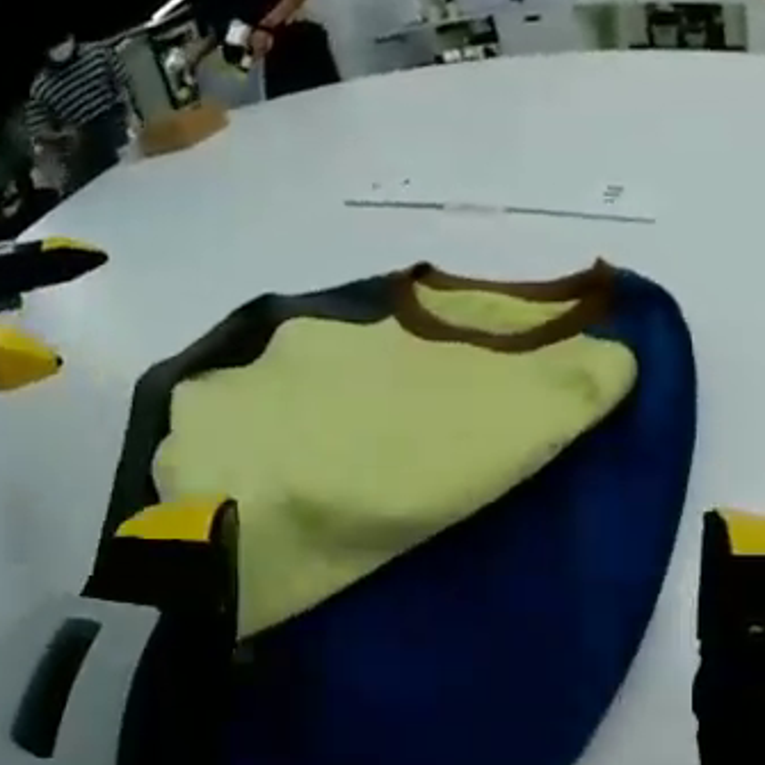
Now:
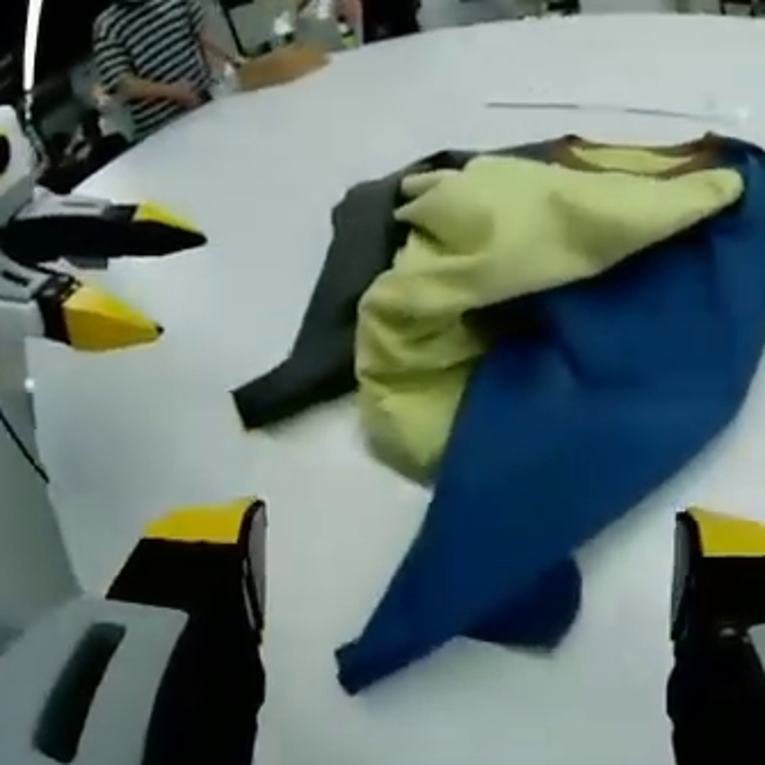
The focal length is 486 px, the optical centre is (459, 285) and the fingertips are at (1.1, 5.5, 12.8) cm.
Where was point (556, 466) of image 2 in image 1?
out of view
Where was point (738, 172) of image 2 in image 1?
[629, 344]
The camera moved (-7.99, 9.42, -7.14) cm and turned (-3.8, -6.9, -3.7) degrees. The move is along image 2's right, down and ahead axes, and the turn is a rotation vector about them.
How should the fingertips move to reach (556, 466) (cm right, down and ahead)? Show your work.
Same point in image 1: out of view, so can't triangulate
Depth by eye ~ 15.5 cm
Right of the camera ~ 3.3 cm
Down from the camera ~ 6.2 cm
Offset = (right, down, depth) - fingertips = (3.3, 6.2, 15.5) - (1.1, 5.5, 12.8) = (2.2, 0.7, 2.7) cm
Between the fingers? no
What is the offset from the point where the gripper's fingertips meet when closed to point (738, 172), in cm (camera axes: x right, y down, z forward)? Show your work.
Same point in image 1: (629, 344)
Lens distortion: too large to triangulate
Depth by eye ~ 27.2 cm
Right of the camera ~ 18.1 cm
Down from the camera ~ -7.4 cm
Offset = (right, down, depth) - fingertips = (18.1, -7.4, 27.2) - (1.1, 5.5, 12.8) = (17.0, -12.9, 14.4) cm
Between the fingers? no
